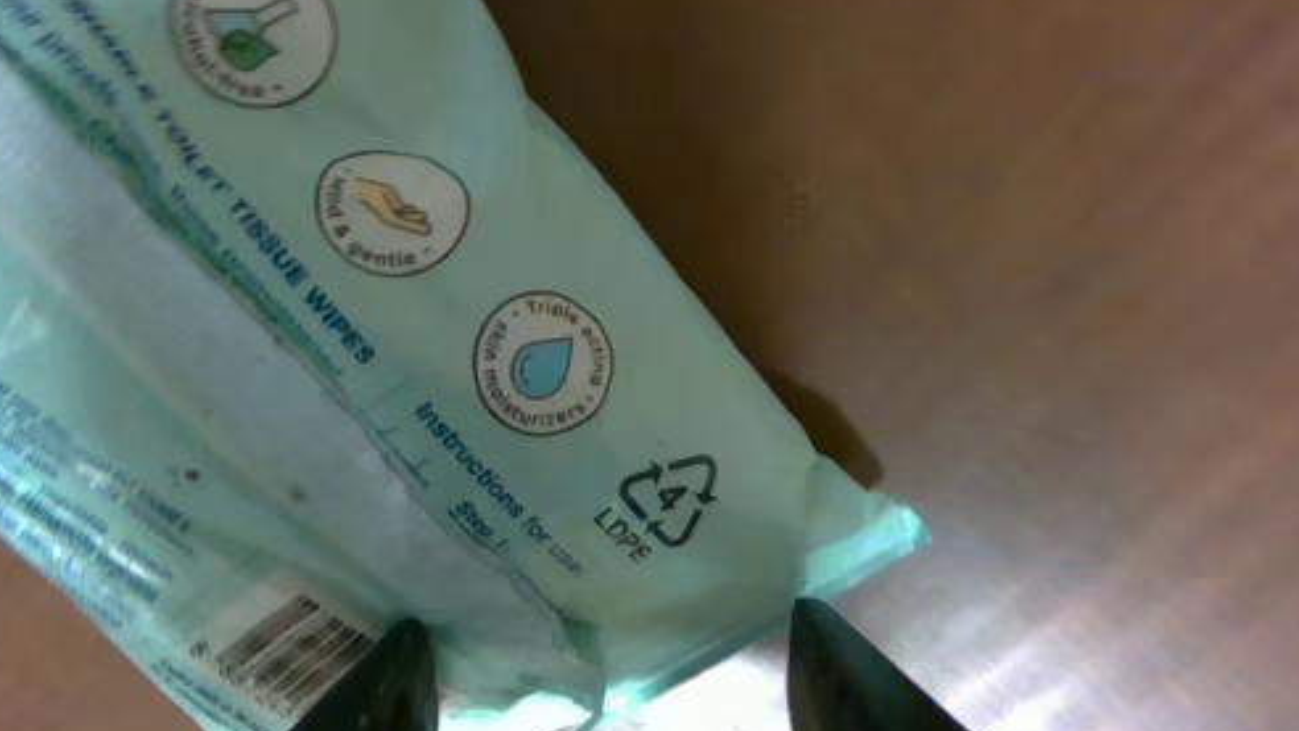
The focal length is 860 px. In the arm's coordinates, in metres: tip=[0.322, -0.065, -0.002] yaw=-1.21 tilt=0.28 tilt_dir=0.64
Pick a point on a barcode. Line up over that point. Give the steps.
Barcode: pixel (304, 645)
Where the gripper would land: (584, 688)
Offset right in the image: about -0.029 m
Offset up in the image: about 0.006 m
Image right, in the arm's axes = (cos(yaw), sin(yaw)) = (cos(-1.21), sin(-1.21)) = (0.353, -0.936)
Image up, in the arm's axes = (-sin(yaw), cos(yaw)) = (0.936, 0.353)
Move = offset right * image right + offset up * image up = -0.029 * (0.353, -0.936) + 0.006 * (0.936, 0.353) = (-0.005, 0.029) m
New position = tip + move = (0.322, -0.065) + (-0.005, 0.029) = (0.317, -0.036) m
Length of the move = sqrt((-0.005)^2 + 0.029^2) = 0.029 m
Lined up already (within 0.02 m)? 0.029 >= 0.02, so no
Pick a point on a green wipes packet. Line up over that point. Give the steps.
Green wipes packet: pixel (252, 46)
Where the gripper would land: (584, 688)
Offset right in the image: about -0.028 m
Offset up in the image: about 0.066 m
Image right, in the arm's axes = (cos(yaw), sin(yaw)) = (cos(-1.21), sin(-1.21)) = (0.353, -0.936)
Image up, in the arm's axes = (-sin(yaw), cos(yaw)) = (0.936, 0.353)
Move = offset right * image right + offset up * image up = -0.028 * (0.353, -0.936) + 0.066 * (0.936, 0.353) = (0.052, 0.050) m
New position = tip + move = (0.322, -0.065) + (0.052, 0.050) = (0.374, -0.015) m
Length of the move = sqrt(0.052^2 + 0.050^2) = 0.072 m
Lined up already (within 0.02 m)? 0.072 >= 0.02, so no
